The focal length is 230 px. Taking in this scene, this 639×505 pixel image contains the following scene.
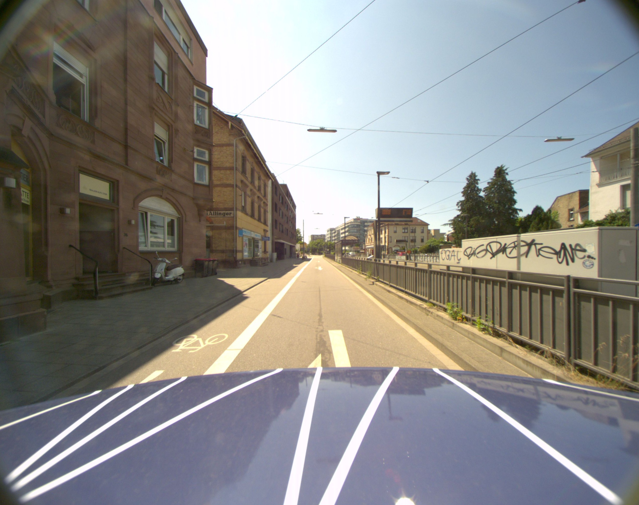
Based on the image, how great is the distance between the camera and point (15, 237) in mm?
3902

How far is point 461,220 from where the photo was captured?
138 feet

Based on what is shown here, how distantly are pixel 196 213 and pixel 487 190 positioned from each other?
156 feet

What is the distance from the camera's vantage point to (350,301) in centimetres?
741

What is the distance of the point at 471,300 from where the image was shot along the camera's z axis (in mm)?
3677

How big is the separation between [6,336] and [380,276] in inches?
367

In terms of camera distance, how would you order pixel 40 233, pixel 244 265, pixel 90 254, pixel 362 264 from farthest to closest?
1. pixel 244 265
2. pixel 362 264
3. pixel 90 254
4. pixel 40 233

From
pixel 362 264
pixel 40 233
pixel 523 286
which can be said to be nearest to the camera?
pixel 523 286

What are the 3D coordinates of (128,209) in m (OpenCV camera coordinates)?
(-7.22, -1.63, 8.58)

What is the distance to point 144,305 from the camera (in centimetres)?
668

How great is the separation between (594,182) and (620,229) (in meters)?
4.80

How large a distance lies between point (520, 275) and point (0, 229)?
783 cm

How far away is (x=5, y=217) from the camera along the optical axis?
3793 mm

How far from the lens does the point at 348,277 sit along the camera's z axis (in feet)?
43.3

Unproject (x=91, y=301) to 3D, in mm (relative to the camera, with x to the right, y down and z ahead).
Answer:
(-6449, 1391, 6396)

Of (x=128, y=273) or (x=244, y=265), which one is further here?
(x=244, y=265)

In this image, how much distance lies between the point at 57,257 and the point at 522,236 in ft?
165

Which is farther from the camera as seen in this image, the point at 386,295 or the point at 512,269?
the point at 386,295

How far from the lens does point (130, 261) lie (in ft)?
28.4

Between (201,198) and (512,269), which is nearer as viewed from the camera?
(512,269)

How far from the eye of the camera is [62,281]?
6.35 metres

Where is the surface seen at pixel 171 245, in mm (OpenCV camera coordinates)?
(-7698, -351, 11755)

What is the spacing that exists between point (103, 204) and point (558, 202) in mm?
65332
